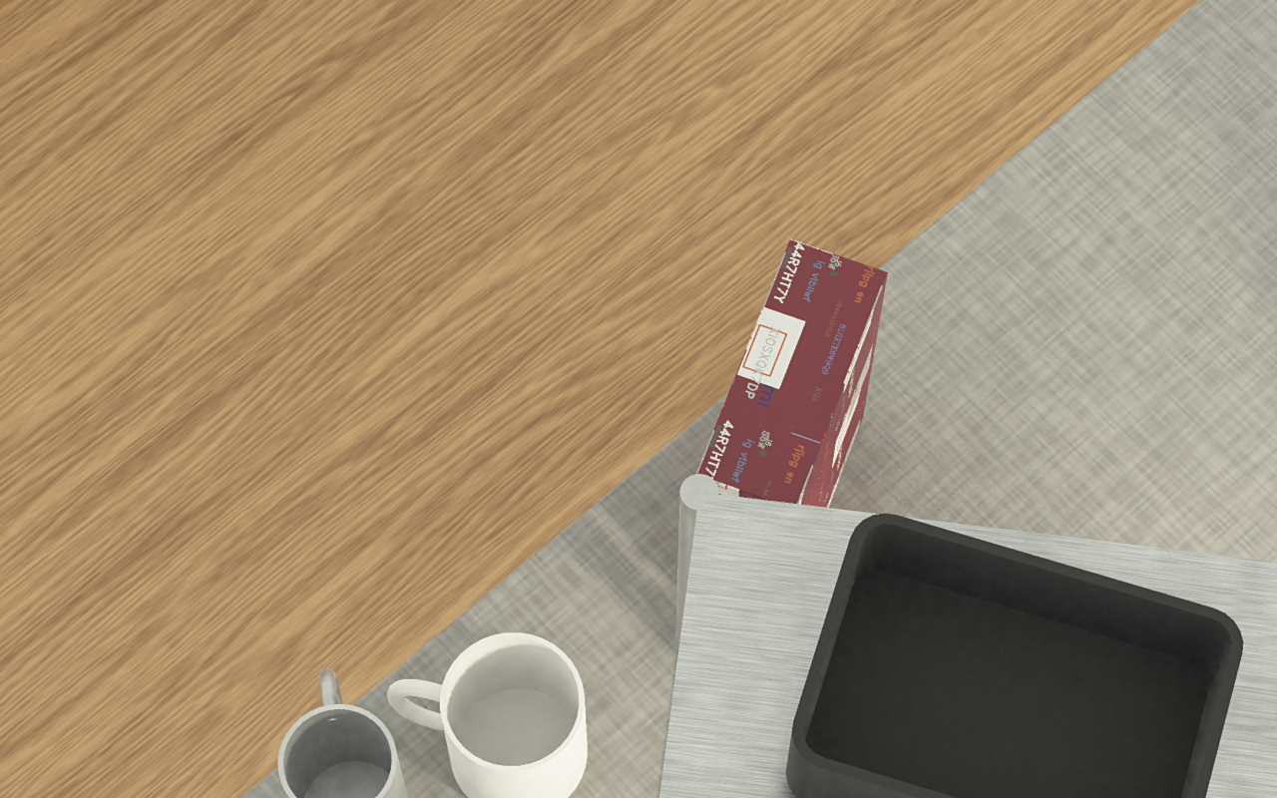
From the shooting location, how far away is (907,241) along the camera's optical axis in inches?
116.98

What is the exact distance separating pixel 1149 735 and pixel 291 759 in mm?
509

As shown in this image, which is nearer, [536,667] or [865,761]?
[865,761]

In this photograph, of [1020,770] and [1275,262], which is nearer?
[1020,770]

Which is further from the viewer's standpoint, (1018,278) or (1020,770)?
(1018,278)

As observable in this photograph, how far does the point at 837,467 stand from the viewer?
196.0 centimetres

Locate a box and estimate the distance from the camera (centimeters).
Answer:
(800, 382), 179.6 centimeters

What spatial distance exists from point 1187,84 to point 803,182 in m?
0.903

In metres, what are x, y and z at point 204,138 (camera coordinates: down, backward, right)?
(-0.248, -3.013, -0.412)

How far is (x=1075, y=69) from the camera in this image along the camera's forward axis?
3.041 m

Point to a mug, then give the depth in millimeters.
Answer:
[507, 717], 1946 millimeters

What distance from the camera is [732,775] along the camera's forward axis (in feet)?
5.446

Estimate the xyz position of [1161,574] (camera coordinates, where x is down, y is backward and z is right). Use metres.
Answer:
(0.094, -1.702, 0.281)

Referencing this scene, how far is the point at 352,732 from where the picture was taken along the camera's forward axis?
187.9cm

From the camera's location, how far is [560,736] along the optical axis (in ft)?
6.369

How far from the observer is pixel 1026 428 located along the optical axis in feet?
6.637

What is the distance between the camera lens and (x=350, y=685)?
2.806 meters

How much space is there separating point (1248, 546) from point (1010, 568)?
402mm

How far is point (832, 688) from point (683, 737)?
3.26 inches
